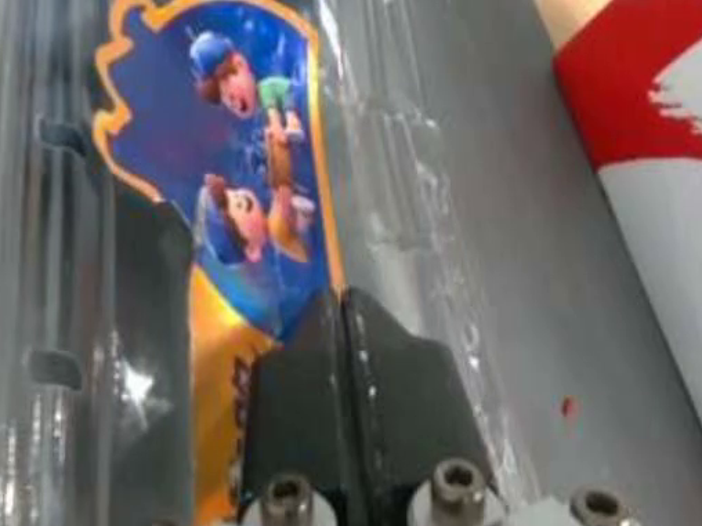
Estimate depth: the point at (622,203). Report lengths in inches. 16.0 inches.
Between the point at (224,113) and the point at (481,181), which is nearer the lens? The point at (224,113).
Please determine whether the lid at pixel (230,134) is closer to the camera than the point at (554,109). Yes.
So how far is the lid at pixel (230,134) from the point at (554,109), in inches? 11.5 inches.
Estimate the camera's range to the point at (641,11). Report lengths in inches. 16.0 inches.
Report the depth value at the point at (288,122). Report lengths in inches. 6.4 inches.
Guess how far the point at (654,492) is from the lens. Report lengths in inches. 11.4 inches.
